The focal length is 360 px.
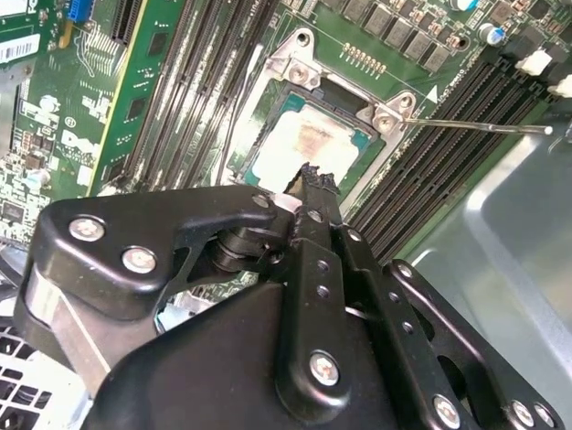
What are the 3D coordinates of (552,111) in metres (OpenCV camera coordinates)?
(0.127, -0.049, 0.171)

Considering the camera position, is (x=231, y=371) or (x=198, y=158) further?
(x=198, y=158)

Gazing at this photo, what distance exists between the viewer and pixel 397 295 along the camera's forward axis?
0.317 feet

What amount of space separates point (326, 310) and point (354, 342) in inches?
0.48

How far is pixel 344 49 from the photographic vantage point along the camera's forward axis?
15.7 cm

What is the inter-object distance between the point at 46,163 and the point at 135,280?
165 mm

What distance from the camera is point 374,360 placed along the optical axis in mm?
79

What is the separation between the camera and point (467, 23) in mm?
151

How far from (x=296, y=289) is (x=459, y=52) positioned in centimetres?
13.9

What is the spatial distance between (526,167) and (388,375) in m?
0.152

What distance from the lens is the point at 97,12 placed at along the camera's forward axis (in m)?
0.150

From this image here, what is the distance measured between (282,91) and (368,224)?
0.090 meters

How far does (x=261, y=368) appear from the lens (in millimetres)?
64

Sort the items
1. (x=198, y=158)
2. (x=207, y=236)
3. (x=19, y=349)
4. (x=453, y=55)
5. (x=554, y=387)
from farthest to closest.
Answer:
1. (x=19, y=349)
2. (x=198, y=158)
3. (x=453, y=55)
4. (x=554, y=387)
5. (x=207, y=236)

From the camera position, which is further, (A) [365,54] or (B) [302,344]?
(A) [365,54]

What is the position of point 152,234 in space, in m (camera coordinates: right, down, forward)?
(-0.029, 0.004, 0.078)

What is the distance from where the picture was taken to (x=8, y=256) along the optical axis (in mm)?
237

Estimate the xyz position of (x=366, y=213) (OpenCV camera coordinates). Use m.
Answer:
(0.046, -0.001, 0.205)

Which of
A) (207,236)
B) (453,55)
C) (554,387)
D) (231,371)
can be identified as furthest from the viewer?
(453,55)

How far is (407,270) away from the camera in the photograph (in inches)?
4.75

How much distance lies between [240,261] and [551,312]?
121 mm

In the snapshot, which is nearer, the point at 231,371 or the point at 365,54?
the point at 231,371

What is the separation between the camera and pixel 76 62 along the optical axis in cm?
16.1
